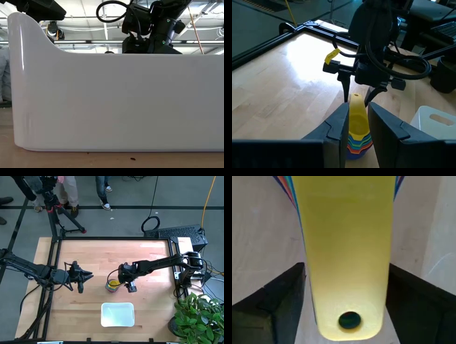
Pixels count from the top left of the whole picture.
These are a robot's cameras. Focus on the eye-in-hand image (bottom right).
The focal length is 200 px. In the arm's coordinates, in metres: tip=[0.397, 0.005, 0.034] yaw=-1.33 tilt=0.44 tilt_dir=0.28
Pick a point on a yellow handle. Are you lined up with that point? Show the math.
Yellow handle: pixel (346, 247)
Where the gripper would land: (341, 270)
Gap right in the image ≈ -0.001 m
Gap up in the image ≈ 0.012 m
Image right, in the arm's axes = (cos(yaw), sin(yaw)) = (cos(-1.33), sin(-1.33)) = (0.238, -0.971)
Image up, in the arm's axes = (-sin(yaw), cos(yaw)) = (0.971, 0.238)
Move = gap right × image right + gap up × image up = -0.001 × (0.238, -0.971) + 0.012 × (0.971, 0.238) = (0.011, 0.004) m
Goal = tip + move = (0.397, 0.005) + (0.011, 0.004) = (0.408, 0.009) m
Length of the move = √(0.011² + 0.004²) = 0.012 m
Lined up (within 0.02 m)? 0.012 < 0.02, so yes
